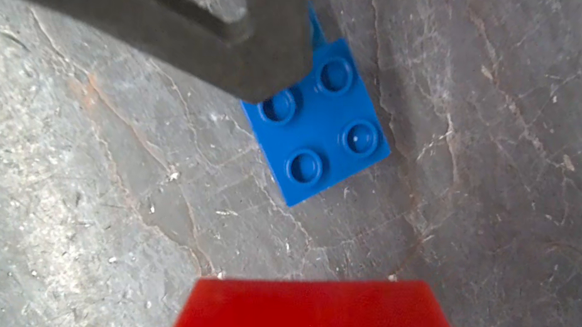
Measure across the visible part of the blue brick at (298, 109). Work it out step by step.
True size ~ 3.4 cm
Edge pixels: (253, 130), (361, 81)
Size in pixels = sqrt((361 - 253)**2 + (130 - 81)**2) = 119 px
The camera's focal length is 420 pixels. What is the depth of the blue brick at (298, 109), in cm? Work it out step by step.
Distance from the camera = focal length * true size / size in pixels = 420 * 3.4 / 119 = 12.0 cm
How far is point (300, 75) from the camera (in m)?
0.09
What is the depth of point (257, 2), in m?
0.07
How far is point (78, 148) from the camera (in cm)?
14.0
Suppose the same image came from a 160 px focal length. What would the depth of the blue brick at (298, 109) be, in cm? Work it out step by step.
Distance from the camera = focal length * true size / size in pixels = 160 * 3.4 / 119 = 4.6 cm
